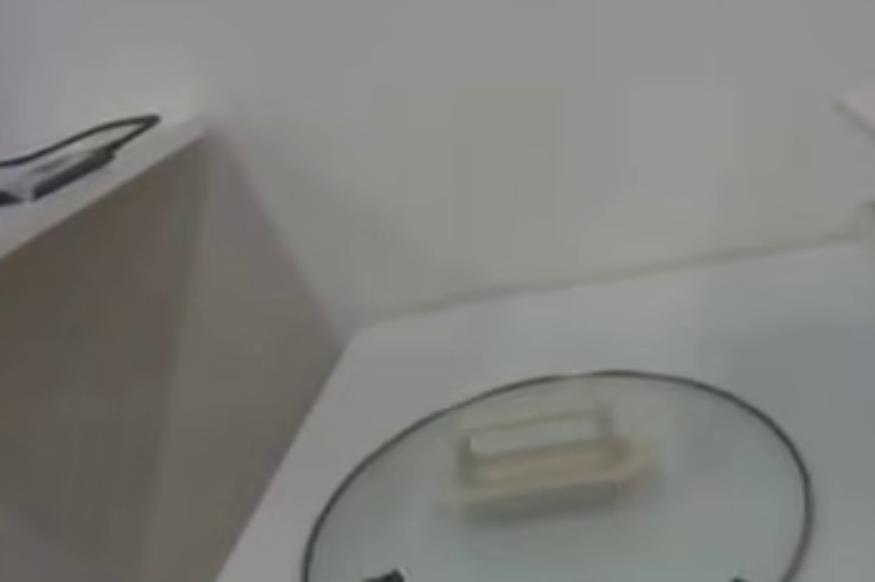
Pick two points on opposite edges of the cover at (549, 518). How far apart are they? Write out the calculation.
True size ≈ 28.5 cm
Endpoints: (319, 515), (808, 522)
Apparent size = √((808 − 319)² + (522 − 515)²) = 489 px
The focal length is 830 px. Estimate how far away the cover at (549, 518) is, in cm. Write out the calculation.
Depth = focal length × true size ÷ apparent size = 830 × 28.5 ÷ 489 = 48.4 cm
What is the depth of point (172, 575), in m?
0.951
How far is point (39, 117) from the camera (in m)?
0.697
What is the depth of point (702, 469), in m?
0.469
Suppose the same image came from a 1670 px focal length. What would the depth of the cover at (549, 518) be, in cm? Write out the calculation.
Depth = focal length × true size ÷ apparent size = 1670 × 28.5 ÷ 489 = 97.3 cm
